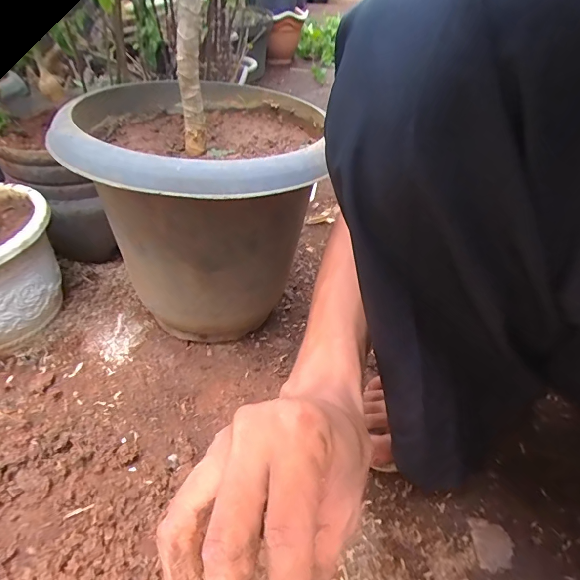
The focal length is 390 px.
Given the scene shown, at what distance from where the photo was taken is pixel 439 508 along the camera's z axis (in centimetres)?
36.5

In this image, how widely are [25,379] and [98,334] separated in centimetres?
9.0

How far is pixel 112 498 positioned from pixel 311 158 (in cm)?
36.0

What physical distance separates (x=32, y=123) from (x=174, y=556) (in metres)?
0.684

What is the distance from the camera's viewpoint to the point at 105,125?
0.428 m

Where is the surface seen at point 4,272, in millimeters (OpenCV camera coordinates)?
(-294, -18, 405)

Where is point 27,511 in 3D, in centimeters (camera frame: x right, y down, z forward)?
(-24.0, 20.3, 36.1)

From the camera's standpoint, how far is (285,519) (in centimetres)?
13.7

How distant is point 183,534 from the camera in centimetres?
13.8

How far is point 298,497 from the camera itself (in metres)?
0.141

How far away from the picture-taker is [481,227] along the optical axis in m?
0.166

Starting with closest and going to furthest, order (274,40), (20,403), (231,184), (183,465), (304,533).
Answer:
(304,533) < (231,184) < (183,465) < (20,403) < (274,40)

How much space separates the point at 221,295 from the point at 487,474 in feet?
1.053

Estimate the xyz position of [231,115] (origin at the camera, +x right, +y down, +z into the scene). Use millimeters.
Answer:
(-74, -220, 498)

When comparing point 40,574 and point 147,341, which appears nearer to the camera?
point 40,574

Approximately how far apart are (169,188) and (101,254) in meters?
0.352

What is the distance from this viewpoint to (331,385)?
0.224 metres

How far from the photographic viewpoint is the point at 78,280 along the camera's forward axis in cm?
57.2

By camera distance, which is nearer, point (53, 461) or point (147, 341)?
point (53, 461)

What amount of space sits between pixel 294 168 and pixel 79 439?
1.122 feet

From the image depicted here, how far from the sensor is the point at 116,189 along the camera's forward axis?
0.303 m

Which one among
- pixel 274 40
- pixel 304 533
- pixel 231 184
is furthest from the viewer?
pixel 274 40

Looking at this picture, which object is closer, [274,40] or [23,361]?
[23,361]
